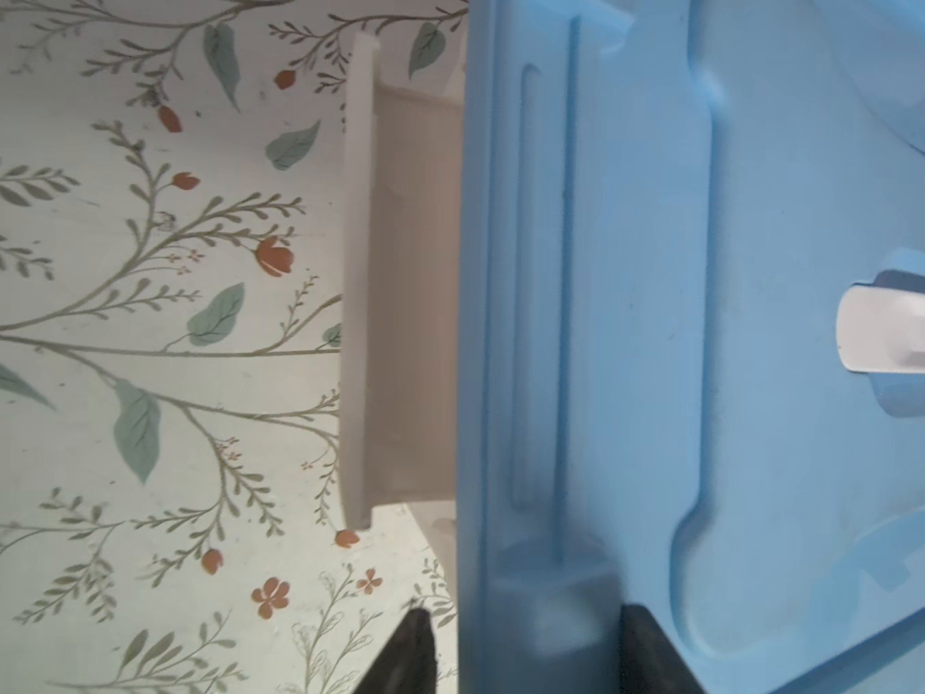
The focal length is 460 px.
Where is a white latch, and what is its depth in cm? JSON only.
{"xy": [904, 331], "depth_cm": 15.7}
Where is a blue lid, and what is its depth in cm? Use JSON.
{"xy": [744, 140], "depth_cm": 11.5}
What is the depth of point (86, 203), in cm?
18.2
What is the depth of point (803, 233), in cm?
12.8
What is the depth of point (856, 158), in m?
0.141
